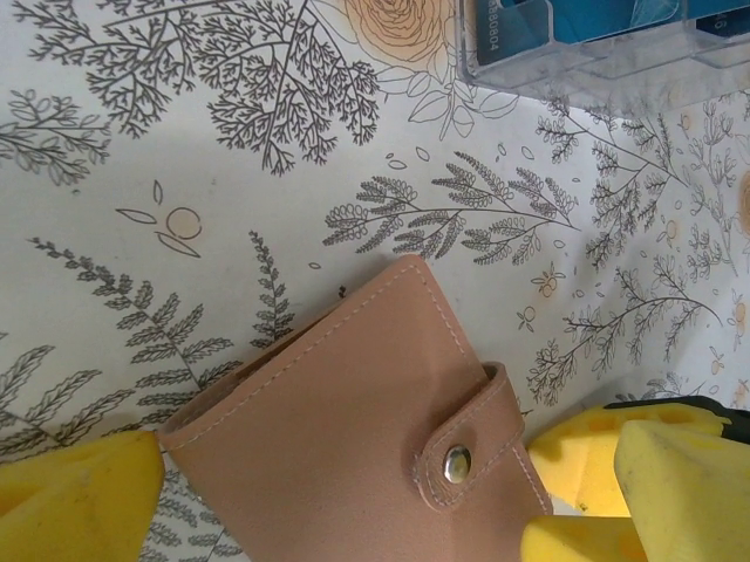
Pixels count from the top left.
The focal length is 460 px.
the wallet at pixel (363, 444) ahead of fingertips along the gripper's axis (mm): 12
